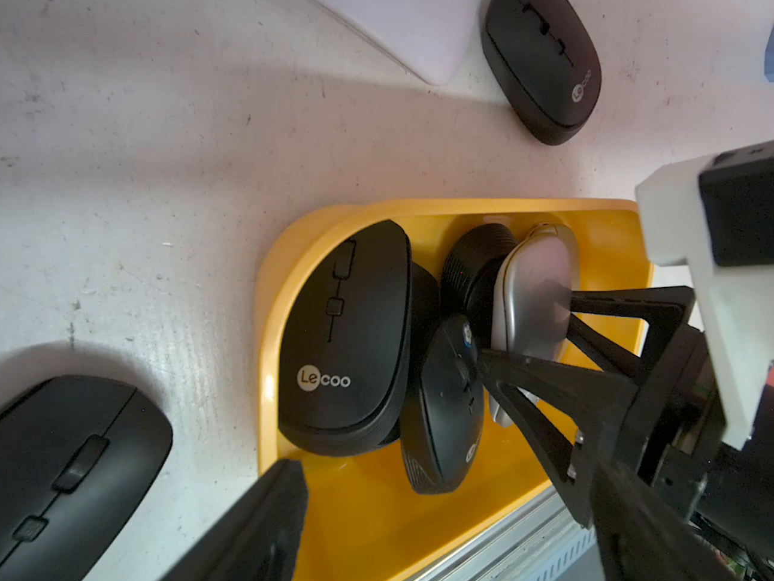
If a robot told to pick up whichever of the black mouse @ (18, 500) or the silver mouse @ (537, 289) is on the right grabbed the wrong one, which did it grab?
Options: the silver mouse | the black mouse
the black mouse
For someone standing across from the camera and looking straight back at it, is the black mouse @ (18, 500) to the right or left of the silver mouse @ (537, 289)?
Options: left | right
right
